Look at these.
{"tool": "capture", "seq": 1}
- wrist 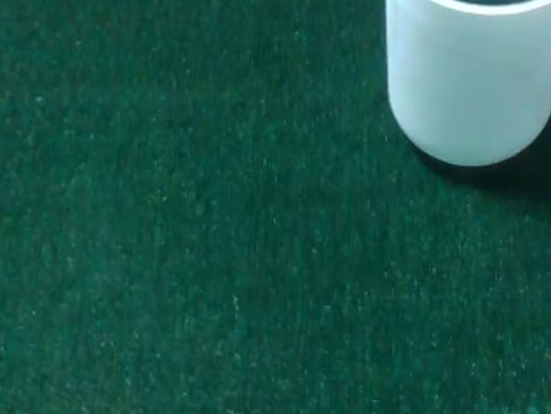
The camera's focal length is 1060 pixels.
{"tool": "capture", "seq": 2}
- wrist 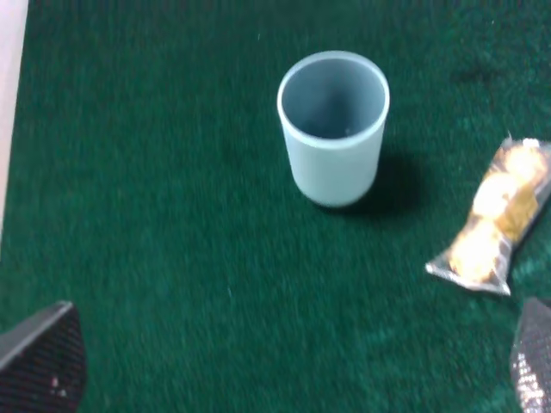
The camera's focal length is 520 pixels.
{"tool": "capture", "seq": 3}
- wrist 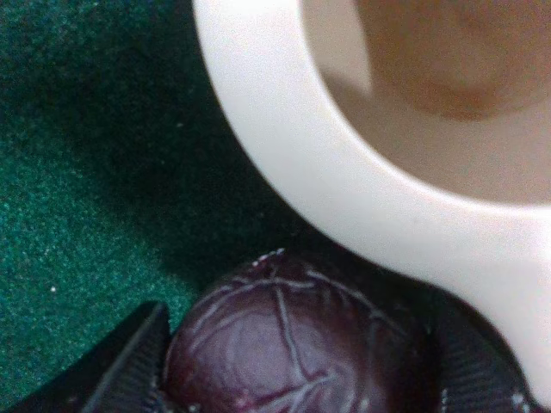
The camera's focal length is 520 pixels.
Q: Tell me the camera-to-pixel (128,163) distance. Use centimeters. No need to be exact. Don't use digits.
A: Fifteen centimetres.
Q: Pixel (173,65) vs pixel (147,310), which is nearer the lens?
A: Pixel (147,310).
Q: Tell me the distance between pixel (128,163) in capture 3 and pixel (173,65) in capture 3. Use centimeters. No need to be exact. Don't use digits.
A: Three centimetres.
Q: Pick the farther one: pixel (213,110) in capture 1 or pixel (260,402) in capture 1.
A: Pixel (213,110) in capture 1.
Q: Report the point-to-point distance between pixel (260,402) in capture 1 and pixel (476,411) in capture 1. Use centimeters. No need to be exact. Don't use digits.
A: Eight centimetres.
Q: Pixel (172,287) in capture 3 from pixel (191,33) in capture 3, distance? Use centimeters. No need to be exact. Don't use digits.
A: Seven centimetres.
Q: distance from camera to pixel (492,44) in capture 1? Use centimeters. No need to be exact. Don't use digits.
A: Thirty-five centimetres.
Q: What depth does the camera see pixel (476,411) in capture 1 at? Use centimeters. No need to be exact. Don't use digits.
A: Thirty-seven centimetres.
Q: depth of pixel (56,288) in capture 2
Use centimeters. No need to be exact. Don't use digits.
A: Forty-one centimetres.
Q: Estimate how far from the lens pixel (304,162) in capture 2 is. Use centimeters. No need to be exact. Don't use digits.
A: Thirty-five centimetres.
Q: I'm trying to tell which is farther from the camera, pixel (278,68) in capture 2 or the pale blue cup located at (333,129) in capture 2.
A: Pixel (278,68) in capture 2.
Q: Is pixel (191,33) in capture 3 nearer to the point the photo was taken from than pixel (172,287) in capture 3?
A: Yes.
